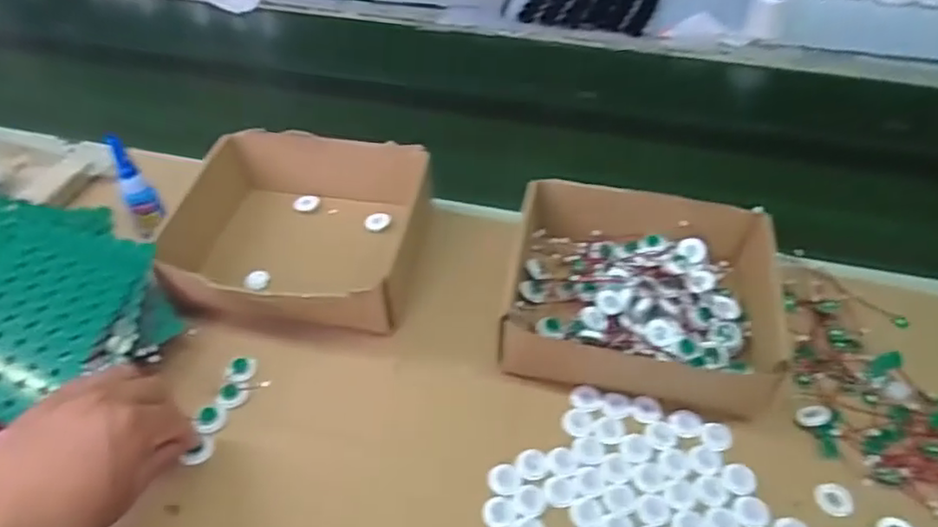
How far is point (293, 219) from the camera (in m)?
0.55
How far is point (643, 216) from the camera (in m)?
0.51
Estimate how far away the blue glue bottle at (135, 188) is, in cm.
59.8
